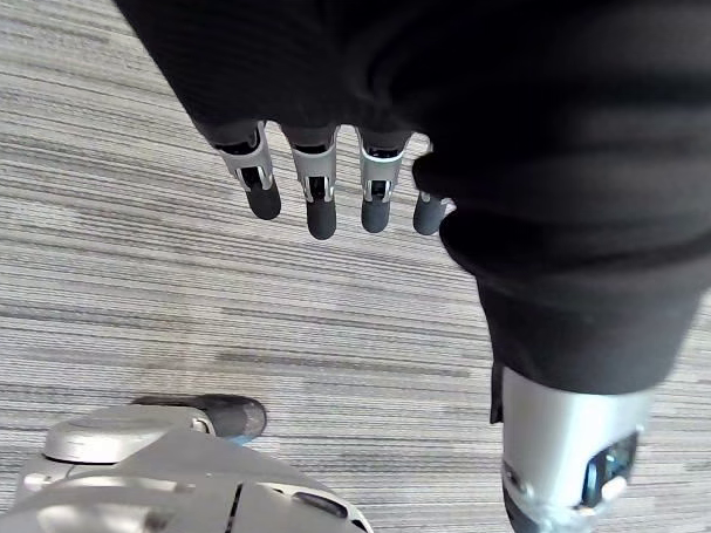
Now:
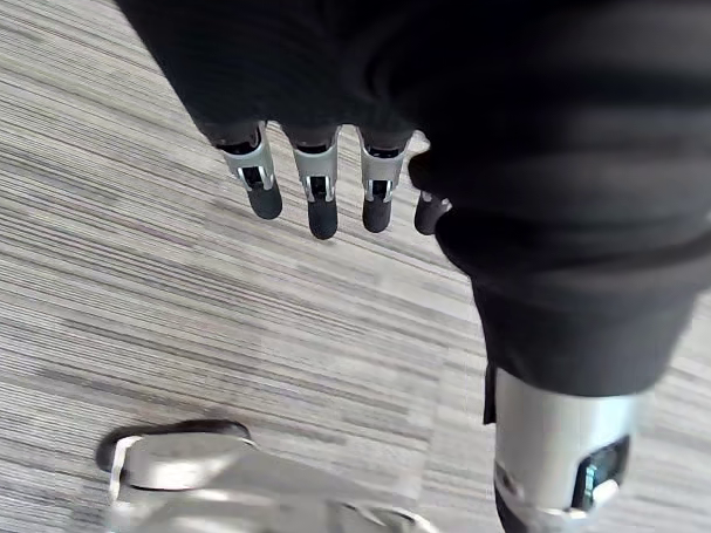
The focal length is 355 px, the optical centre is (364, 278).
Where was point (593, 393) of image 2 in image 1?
on the gripper
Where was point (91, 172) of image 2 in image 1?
hidden
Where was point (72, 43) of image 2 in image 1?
hidden
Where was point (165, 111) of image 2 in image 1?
hidden
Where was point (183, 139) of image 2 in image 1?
hidden
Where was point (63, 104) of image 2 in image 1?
hidden
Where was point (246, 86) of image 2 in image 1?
on the gripper
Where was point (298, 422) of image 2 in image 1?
[452, 359]
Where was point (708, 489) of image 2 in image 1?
out of view
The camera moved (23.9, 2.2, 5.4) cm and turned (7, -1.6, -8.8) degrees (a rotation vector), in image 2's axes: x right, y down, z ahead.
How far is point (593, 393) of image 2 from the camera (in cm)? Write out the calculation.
Match in image 1: it moves with the camera, so can't triangulate
Depth by eye ≈ 7.5 cm
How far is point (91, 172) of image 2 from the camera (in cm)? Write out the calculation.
Match in image 1: hidden, so can't triangulate
Depth by eye ≈ 52.2 cm
